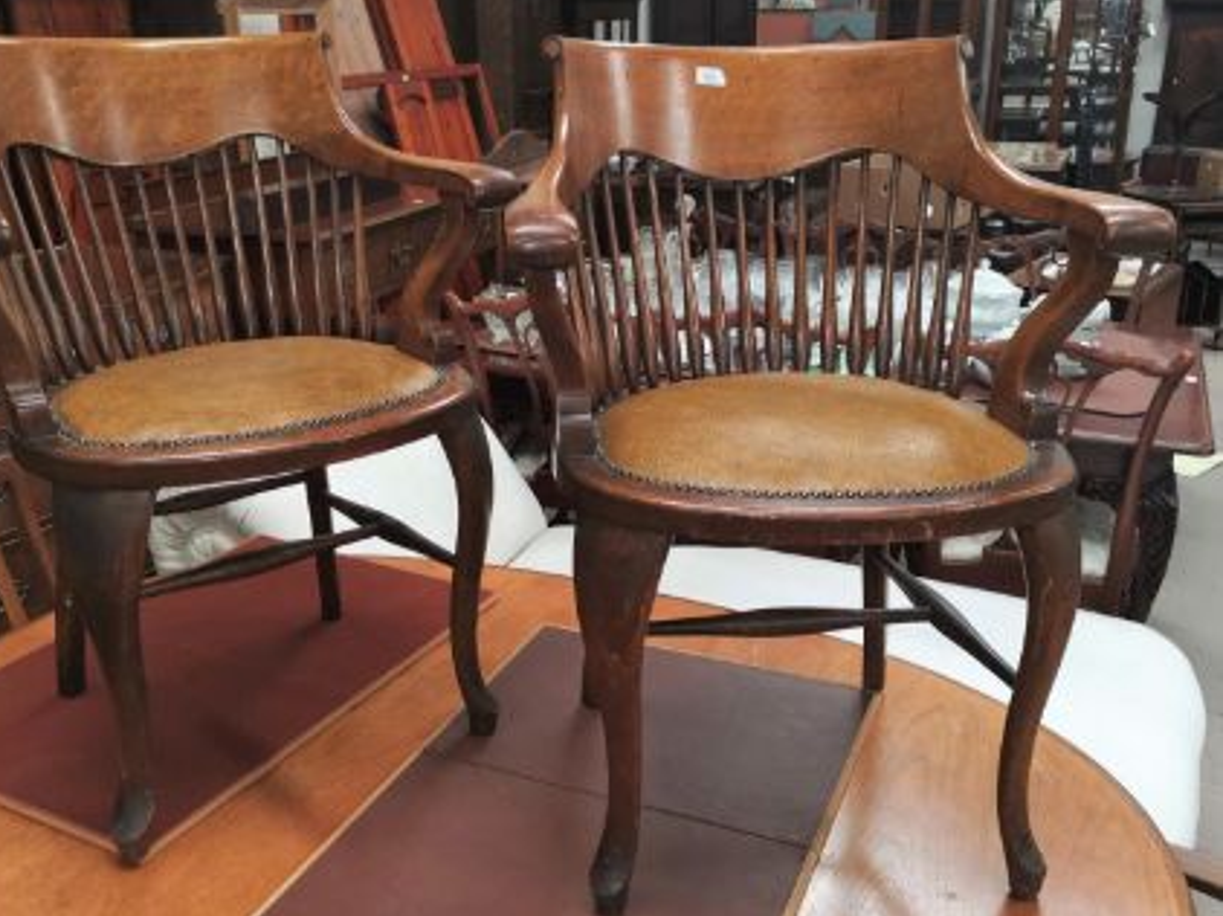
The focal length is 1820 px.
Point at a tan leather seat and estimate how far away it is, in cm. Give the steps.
Location: (807, 439)
Endpoints: (598, 427), (1024, 444)
Apparent size = sqrt((1024 - 598)**2 + (444 - 427)**2) = 426 px
True size ~ 38.7 cm
Depth = focal length * true size / apparent size = 1820 * 38.7 / 426 = 165.3 cm
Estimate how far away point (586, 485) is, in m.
1.61
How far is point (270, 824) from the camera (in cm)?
178.0
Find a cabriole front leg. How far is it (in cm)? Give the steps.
Location: (615, 682)
Endpoints: (615, 526), (618, 914)
Apparent size = sqrt((618 - 615)**2 + (914 - 526)**2) = 388 px
True size ~ 34.3 cm
Depth = focal length * true size / apparent size = 1820 * 34.3 / 388 = 160.9 cm
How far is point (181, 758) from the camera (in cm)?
187.9
